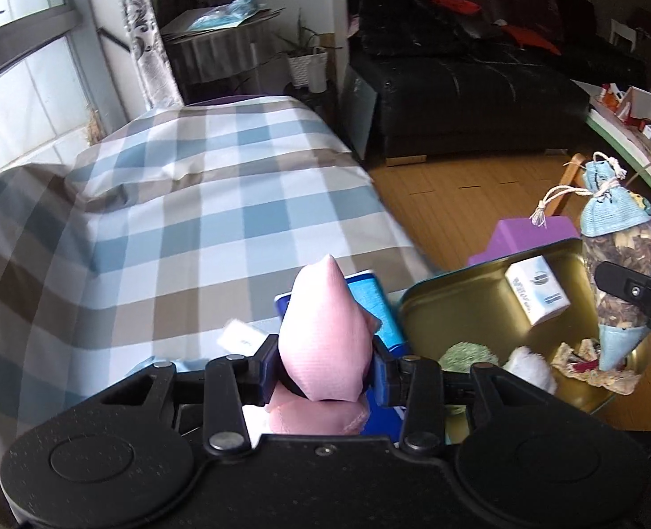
Which sits in front relative to the camera, pixel (505, 257) or pixel (567, 46)?
pixel (505, 257)

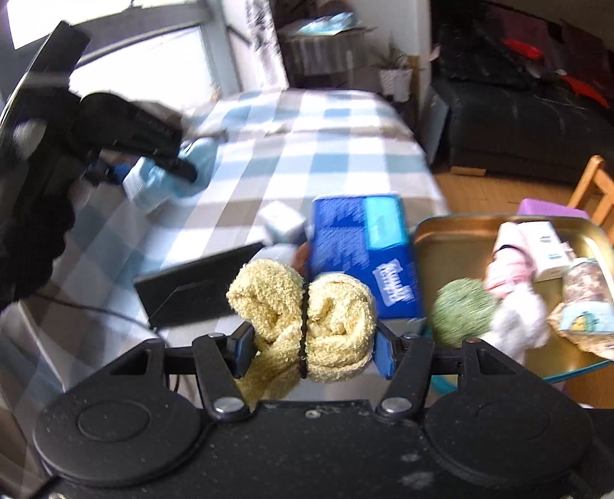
Which sits in front relative to the camera, pixel (269, 55) or pixel (219, 308)?
pixel (219, 308)

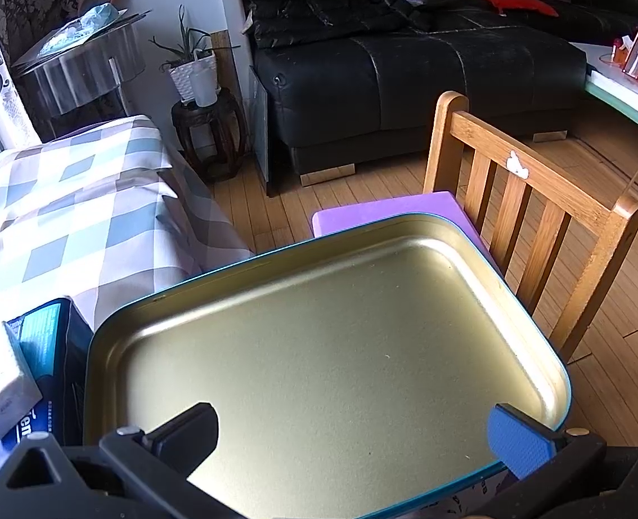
Which sits in front relative to the camera, pixel (221, 229) or pixel (450, 258)?
pixel (450, 258)

